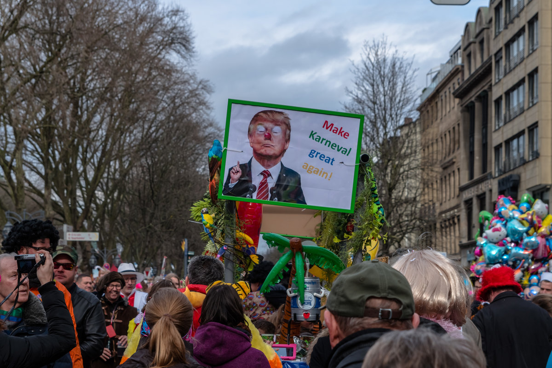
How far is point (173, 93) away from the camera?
32219mm

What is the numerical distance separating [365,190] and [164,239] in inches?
1169

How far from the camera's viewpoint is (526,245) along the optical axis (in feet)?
56.0

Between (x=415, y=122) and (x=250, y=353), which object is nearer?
(x=250, y=353)

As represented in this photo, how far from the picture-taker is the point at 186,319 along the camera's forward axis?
405 centimetres

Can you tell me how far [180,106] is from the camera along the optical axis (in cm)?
3312

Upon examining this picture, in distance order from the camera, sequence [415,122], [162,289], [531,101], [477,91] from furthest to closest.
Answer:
[477,91], [531,101], [415,122], [162,289]

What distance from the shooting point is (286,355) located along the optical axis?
5.30 meters

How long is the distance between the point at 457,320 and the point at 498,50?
45.1m

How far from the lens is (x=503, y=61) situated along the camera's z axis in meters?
44.4

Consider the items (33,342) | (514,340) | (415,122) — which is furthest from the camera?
(415,122)

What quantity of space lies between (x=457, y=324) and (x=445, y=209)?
5607 centimetres

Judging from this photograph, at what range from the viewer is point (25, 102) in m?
23.3

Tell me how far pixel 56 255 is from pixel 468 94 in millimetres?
50801

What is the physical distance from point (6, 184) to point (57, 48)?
7202 mm

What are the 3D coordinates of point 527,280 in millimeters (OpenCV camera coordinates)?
(5781, 2223, 16719)

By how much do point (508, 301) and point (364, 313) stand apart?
3.89 meters

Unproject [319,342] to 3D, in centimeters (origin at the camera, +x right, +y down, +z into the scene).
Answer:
(21, 76, 347)

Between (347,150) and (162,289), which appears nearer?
(162,289)

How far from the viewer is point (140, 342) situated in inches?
173

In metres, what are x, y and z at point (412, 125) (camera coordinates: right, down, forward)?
(5.84, -2.48, 31.08)

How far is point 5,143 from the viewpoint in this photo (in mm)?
24344
